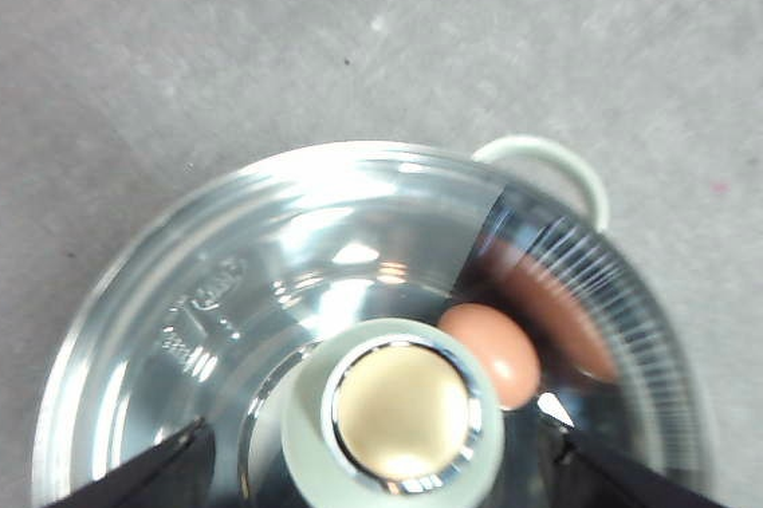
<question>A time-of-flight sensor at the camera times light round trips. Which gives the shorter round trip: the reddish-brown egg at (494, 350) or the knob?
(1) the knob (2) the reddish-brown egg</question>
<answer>1</answer>
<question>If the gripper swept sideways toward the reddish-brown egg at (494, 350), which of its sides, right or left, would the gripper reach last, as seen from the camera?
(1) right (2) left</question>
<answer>1</answer>
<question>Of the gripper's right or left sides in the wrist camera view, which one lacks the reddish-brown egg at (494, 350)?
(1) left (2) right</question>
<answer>1</answer>
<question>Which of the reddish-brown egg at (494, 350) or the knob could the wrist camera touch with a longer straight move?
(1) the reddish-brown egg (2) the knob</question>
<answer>1</answer>
